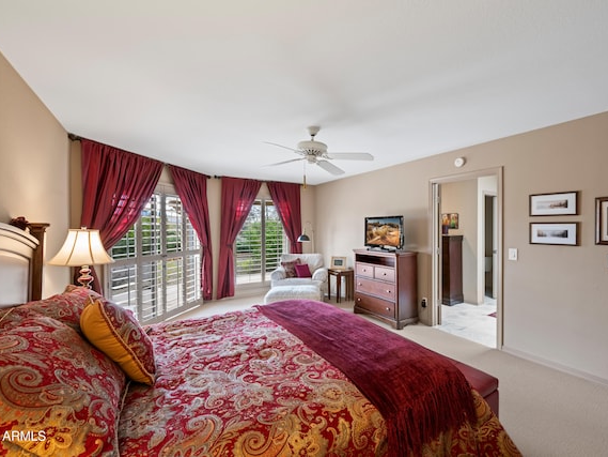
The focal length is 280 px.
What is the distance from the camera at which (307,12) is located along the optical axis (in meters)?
1.36

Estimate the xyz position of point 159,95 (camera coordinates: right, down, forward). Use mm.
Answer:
(-1108, -1022, 2179)

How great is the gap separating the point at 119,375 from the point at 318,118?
7.67 ft

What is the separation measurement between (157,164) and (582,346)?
17.6 feet

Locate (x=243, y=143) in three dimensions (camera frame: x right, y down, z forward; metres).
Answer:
(-0.72, -1.01, 3.34)

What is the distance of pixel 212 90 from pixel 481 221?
4956mm

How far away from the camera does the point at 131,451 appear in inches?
37.1

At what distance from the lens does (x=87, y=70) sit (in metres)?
1.85

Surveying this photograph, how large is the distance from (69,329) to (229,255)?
4.07 meters

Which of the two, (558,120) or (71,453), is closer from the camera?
(71,453)

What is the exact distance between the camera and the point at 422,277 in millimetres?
4106

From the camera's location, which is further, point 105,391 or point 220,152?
point 220,152

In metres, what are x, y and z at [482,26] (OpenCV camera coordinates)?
(0.93, -1.05, 1.42)

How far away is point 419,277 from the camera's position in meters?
4.15

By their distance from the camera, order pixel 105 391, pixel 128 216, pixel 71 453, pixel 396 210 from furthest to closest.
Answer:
pixel 396 210, pixel 128 216, pixel 105 391, pixel 71 453

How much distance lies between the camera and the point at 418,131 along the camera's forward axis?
292 cm

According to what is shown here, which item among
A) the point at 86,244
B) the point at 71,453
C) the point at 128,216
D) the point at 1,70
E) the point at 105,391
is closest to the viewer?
the point at 71,453

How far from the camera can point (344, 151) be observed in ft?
12.0

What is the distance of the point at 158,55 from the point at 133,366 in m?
1.72

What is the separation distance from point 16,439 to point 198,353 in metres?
0.96

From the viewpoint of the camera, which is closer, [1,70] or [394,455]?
[394,455]

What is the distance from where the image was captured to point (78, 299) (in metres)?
1.67

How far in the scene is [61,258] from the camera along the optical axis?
2348 millimetres
